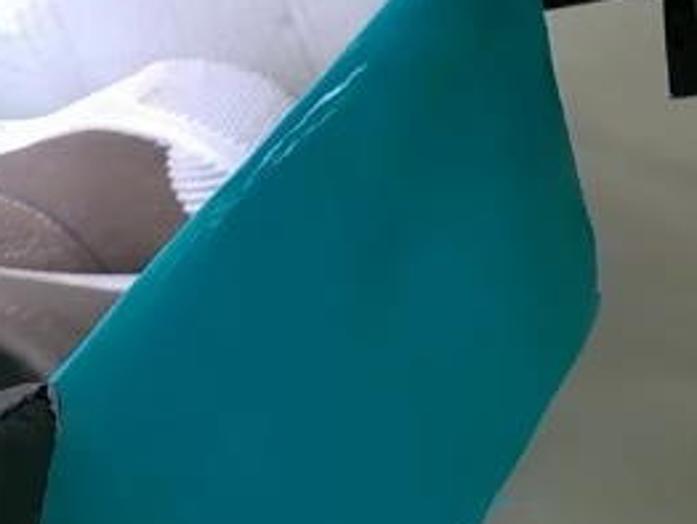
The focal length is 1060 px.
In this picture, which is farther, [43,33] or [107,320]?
[43,33]

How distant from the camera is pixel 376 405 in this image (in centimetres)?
12.9

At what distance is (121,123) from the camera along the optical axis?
0.617 feet

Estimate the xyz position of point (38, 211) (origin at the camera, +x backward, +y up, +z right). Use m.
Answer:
(-0.192, 0.009, -0.057)

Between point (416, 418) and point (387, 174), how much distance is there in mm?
32

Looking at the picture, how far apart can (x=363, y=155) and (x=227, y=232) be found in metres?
0.021

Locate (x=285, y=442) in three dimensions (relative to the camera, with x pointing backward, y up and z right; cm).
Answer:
(-11.8, -2.1, -0.7)

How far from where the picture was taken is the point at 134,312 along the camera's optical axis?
0.105 metres

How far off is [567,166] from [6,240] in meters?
0.101

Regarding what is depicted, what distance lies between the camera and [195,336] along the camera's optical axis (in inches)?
4.30

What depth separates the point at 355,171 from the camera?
0.124m

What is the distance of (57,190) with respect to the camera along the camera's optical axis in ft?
0.626

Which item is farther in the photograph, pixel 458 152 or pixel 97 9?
pixel 97 9

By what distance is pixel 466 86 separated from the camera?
0.137m

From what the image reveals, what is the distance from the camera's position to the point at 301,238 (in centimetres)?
11.9

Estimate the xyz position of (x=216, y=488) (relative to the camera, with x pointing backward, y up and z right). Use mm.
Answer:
(-111, -24, -14)

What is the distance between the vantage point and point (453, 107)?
0.445 ft

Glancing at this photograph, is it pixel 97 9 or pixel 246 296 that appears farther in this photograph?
pixel 97 9

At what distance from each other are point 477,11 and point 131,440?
72mm

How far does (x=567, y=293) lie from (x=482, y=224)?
28 millimetres

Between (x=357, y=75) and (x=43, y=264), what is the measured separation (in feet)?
0.282
